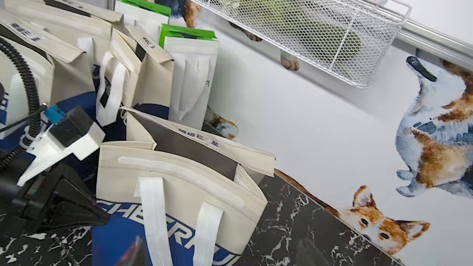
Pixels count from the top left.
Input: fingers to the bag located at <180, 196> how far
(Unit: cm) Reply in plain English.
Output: Distance from the claw tips to the bag located at <180, 196> is estimated at 20.0 cm.
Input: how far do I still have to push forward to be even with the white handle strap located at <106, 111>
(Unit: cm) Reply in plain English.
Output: The approach-axis offset between the TCP and the white handle strap located at <106, 111> is 33.5 cm.
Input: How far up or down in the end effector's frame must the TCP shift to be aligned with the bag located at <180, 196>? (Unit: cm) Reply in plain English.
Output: The up/down offset of the bag located at <180, 196> from the tool axis, in the tool frame, is 12.4 cm down.
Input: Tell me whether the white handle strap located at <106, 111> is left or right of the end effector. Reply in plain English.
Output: To center on the white handle strap located at <106, 111>, the arm must translate left.
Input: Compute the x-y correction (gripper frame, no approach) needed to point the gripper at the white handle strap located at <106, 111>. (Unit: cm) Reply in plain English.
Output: Aligning the claw with the white handle strap located at <106, 111> in gripper coordinates takes 20.3 cm left and 12.7 cm down.
